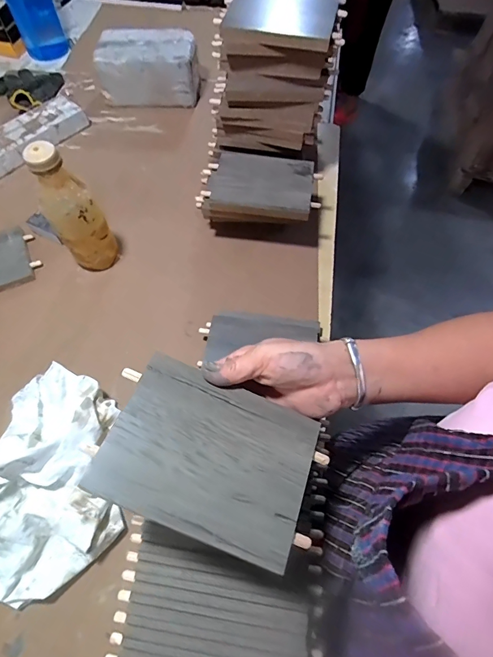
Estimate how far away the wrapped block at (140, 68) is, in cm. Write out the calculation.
Edge pixels: (94, 68), (199, 68)
Physical size ≈ 22.8 cm
Apparent size = 199 − 94 = 105 px
Focal length ≈ 380 px
Distance from the camera = focal length × physical size ÷ apparent size = 380 × 22.8 ÷ 105 = 82.5 cm
